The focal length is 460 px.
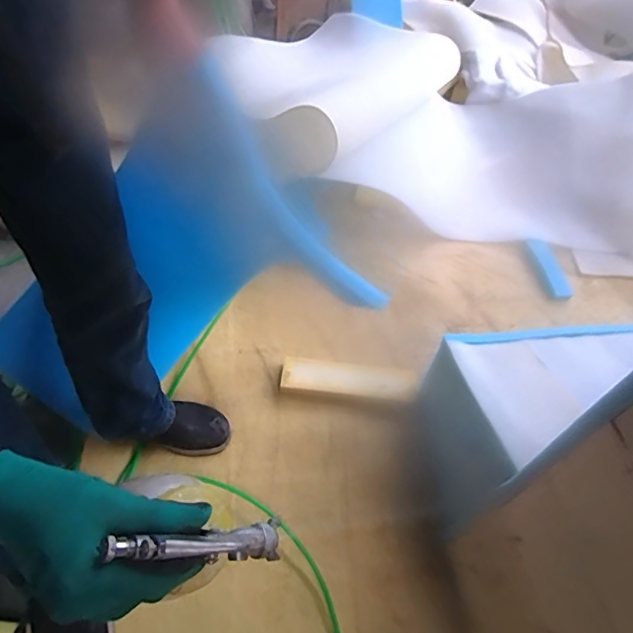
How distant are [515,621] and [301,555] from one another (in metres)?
0.357

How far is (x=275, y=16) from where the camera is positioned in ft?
5.993

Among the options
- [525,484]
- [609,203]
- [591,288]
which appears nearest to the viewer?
[525,484]

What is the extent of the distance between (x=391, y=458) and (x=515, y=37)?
1757 mm

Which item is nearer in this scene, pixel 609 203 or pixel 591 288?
pixel 591 288

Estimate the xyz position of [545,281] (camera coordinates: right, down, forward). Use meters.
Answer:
(0.631, -0.096, 1.277)

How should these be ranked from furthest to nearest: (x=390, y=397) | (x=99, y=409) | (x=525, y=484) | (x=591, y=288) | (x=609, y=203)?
(x=609, y=203) → (x=591, y=288) → (x=390, y=397) → (x=99, y=409) → (x=525, y=484)

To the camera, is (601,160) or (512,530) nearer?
(512,530)

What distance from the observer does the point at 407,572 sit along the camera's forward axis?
816mm

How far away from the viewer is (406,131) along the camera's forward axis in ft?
5.325

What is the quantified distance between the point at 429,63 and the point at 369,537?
5.039ft

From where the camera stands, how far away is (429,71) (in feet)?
5.330

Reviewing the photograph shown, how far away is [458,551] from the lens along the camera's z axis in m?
0.780

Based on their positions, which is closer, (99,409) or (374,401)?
(99,409)

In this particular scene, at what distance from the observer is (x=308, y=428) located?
1.015 metres

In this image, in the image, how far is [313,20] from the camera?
185.4 cm

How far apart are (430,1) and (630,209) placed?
3.830 ft

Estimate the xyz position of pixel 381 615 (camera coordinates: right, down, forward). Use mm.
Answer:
(111, 505, 782)

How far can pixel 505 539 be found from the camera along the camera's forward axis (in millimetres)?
637

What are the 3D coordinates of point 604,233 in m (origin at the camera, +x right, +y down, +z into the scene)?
(0.874, -0.251, 1.406)

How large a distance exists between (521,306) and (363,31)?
3.903 feet

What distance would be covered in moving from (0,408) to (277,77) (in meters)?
1.484

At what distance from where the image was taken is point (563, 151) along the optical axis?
153.3cm
